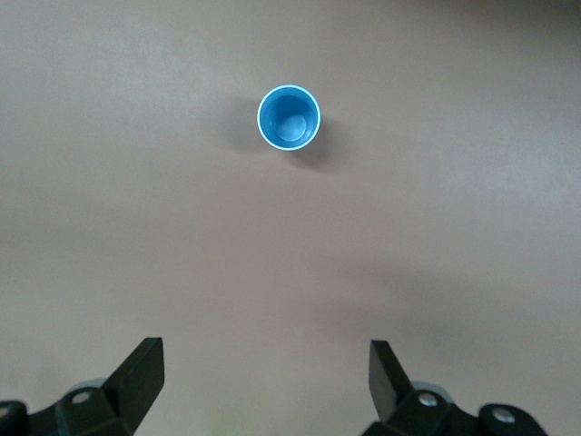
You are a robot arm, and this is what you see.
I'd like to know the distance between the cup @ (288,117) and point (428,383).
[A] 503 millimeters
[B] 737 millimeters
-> [A] 503 millimeters
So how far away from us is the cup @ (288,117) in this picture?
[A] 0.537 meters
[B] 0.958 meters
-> [A] 0.537 meters
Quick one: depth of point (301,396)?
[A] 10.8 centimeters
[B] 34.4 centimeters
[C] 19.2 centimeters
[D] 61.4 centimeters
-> [D] 61.4 centimeters
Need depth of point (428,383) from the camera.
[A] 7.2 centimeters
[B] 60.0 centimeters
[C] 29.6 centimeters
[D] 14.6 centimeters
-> [B] 60.0 centimeters
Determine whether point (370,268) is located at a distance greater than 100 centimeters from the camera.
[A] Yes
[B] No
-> [B] No
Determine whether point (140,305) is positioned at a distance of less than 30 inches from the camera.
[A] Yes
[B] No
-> [A] Yes
